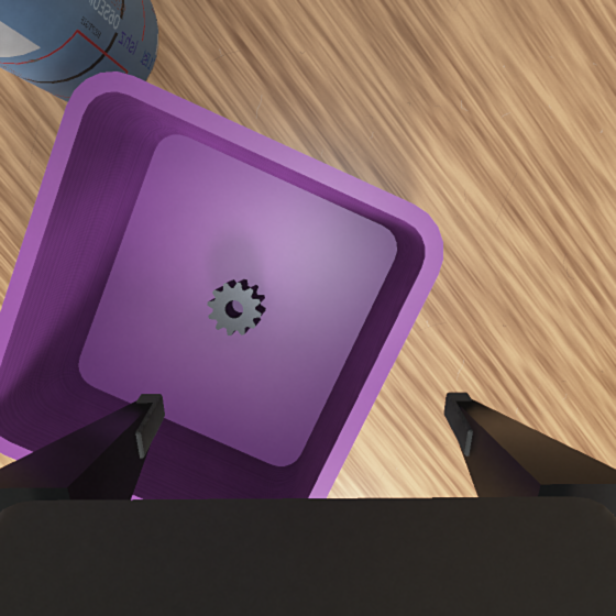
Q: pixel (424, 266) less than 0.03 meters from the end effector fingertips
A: no
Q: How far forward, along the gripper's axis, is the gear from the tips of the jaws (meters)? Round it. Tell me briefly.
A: That'd be 0.06 meters.
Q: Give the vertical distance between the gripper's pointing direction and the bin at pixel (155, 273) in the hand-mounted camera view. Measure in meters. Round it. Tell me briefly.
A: Target offset 0.03 meters up.
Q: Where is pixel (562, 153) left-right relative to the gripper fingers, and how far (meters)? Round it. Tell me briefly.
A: Looks like 0.13 meters to the right.
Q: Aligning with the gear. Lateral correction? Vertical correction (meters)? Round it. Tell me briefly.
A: Approximately 0.04 meters to the left and 0.01 meters up.
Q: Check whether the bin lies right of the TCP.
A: no
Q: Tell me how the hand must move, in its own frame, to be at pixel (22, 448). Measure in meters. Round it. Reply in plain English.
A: 0.11 meters to the left, 0.02 meters down and 0.01 meters forward, gripper frame.
